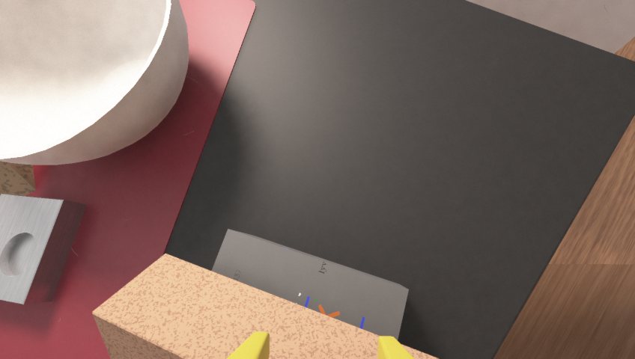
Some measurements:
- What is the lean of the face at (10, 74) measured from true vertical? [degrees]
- 30 degrees
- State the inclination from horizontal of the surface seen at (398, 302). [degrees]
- 0 degrees
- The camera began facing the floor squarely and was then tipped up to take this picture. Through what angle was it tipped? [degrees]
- 20 degrees
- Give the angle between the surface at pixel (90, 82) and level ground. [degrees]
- 13 degrees
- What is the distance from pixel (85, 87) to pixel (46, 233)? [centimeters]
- 13.6 centimeters
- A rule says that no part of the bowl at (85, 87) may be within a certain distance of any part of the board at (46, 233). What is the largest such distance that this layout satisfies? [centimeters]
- 2.9 centimeters
